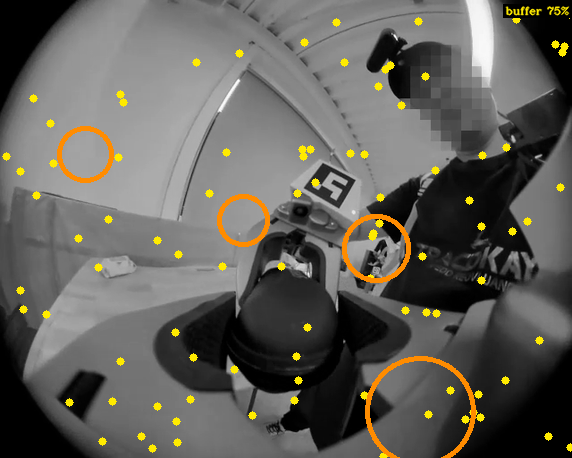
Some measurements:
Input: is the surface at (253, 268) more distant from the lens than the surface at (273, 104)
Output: nope
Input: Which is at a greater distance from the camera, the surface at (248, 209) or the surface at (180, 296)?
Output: surface at (248, 209)
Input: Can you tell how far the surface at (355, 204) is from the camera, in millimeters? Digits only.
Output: 146
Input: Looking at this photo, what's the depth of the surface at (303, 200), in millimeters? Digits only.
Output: 150
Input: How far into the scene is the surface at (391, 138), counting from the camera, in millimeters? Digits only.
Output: 1493
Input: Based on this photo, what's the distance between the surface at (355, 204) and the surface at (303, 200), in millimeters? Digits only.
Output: 62
